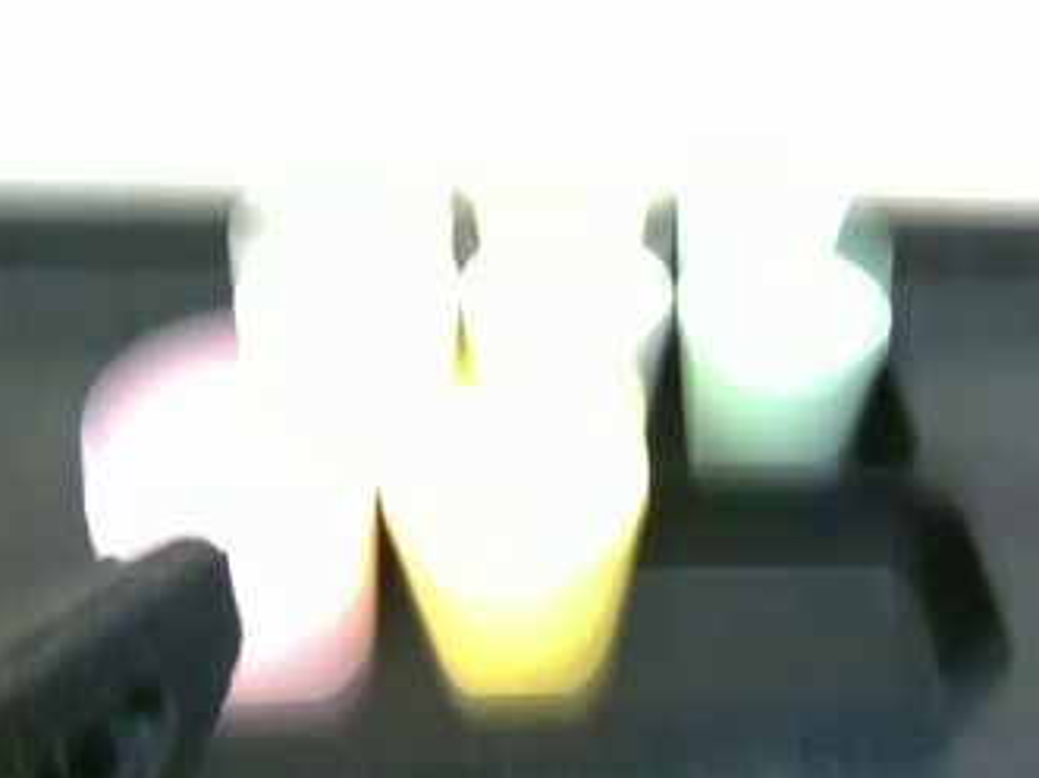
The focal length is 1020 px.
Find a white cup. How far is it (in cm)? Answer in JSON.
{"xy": [802, 393], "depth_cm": 34.7}
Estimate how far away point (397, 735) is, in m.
0.302
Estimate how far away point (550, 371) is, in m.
0.342
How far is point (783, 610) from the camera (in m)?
0.348
